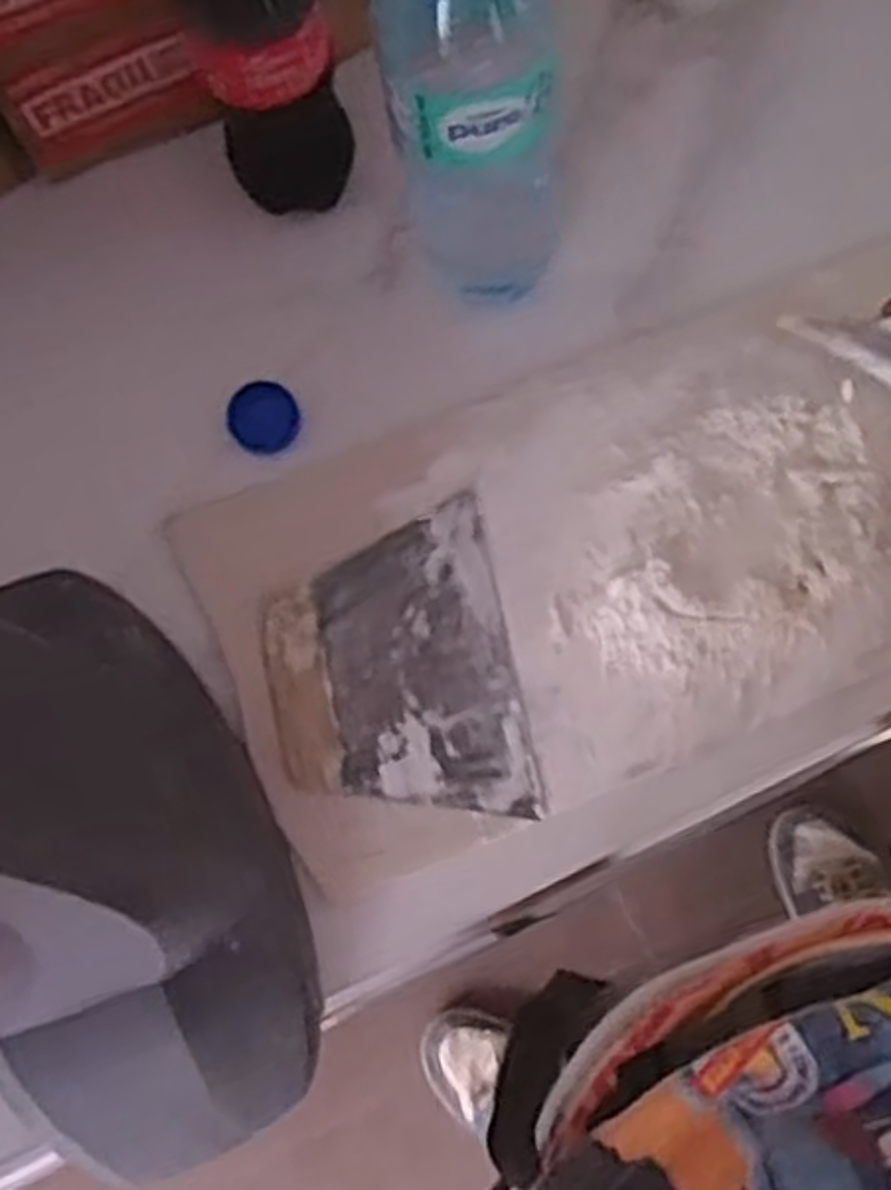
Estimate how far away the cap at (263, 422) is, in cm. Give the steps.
Opposite edges: (224, 418), (302, 418)
Actual size across the line of sight ~ 3.5 cm
Apparent size = 302 - 224 = 78 px
Focal length ~ 1250 px
Depth = focal length * actual size / apparent size = 1250 * 3.5 / 78 = 56.1 cm
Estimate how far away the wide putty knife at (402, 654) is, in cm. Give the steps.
Opposite edges: (454, 492), (529, 819)
Actual size across the line of sight ~ 14.6 cm
Apparent size = sqrt((529 - 454)**2 + (819 - 492)**2) = 335 px
Depth = focal length * actual size / apparent size = 1250 * 14.6 / 335 = 54.5 cm
